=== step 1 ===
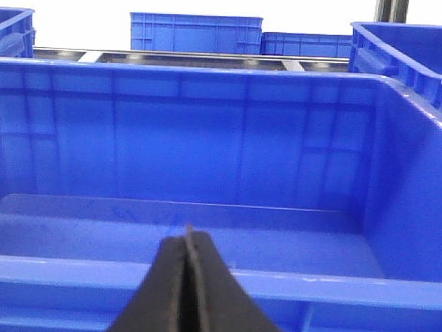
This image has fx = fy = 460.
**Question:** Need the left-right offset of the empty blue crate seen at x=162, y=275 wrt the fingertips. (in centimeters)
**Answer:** Estimate: 0.6 cm left.

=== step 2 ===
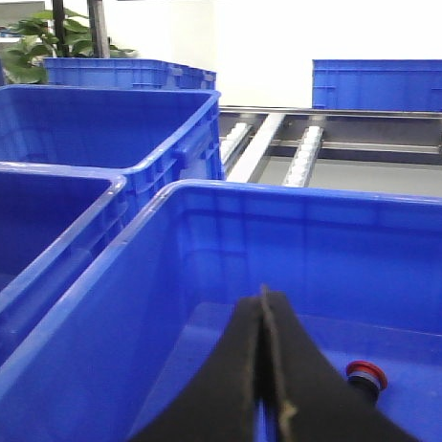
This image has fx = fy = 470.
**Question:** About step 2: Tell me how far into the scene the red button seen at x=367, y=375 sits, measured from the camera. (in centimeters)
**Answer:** It's 42.9 cm away.

